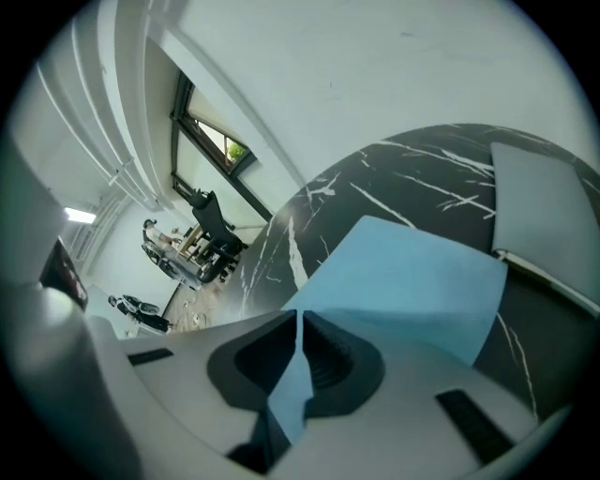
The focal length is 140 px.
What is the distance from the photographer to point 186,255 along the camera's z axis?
6.964 feet

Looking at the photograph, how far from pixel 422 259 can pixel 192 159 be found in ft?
7.45

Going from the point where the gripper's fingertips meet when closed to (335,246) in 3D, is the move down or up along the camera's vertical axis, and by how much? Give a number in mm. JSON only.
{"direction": "up", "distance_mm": 44}

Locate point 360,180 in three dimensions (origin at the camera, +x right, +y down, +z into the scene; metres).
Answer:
(0.115, -0.113, 0.248)

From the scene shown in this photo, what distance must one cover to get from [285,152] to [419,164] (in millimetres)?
513

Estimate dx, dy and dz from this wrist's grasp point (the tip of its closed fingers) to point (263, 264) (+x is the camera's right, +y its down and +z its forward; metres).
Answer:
(-0.060, -0.006, 0.144)

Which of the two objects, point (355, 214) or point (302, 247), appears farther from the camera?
point (302, 247)

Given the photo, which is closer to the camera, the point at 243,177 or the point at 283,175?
the point at 283,175

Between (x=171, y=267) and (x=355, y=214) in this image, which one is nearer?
(x=355, y=214)

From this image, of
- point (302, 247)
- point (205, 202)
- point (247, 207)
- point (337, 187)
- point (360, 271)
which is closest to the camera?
point (360, 271)

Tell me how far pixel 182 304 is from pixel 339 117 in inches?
176.19

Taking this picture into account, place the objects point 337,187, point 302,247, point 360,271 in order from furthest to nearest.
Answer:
point 337,187 > point 302,247 > point 360,271

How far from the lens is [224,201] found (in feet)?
6.65

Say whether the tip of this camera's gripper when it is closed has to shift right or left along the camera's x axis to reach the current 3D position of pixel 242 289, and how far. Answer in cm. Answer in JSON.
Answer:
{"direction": "left", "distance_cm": 10.1}

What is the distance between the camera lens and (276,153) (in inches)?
20.81

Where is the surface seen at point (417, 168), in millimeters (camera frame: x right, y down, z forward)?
(191, -116, 178)

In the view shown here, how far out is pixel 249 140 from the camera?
50.8 centimetres

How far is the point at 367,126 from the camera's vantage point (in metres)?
0.33

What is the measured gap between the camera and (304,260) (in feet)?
0.65

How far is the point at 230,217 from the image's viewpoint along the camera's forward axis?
2.53 meters

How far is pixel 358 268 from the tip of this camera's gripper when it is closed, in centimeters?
7.8

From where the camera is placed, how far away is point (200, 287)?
8.499 ft

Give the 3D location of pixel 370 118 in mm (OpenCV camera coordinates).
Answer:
(199, -344, 305)

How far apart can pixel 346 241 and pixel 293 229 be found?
12.1cm

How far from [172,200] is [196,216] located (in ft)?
6.64

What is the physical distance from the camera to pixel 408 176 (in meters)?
0.18

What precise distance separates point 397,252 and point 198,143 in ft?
5.64
